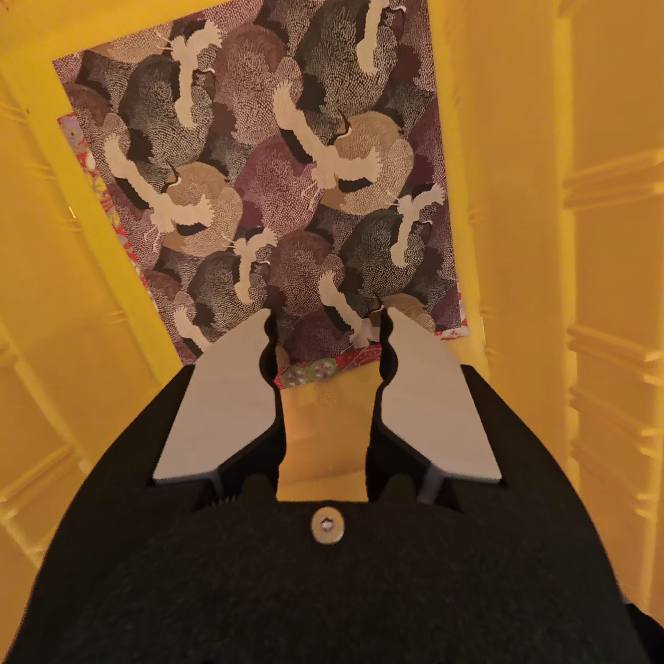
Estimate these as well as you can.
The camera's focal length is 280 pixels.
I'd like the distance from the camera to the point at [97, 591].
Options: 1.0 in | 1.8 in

1.8 in

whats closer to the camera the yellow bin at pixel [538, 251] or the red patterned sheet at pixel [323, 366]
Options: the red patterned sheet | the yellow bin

the yellow bin

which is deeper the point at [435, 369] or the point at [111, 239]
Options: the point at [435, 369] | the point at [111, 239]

the point at [111, 239]

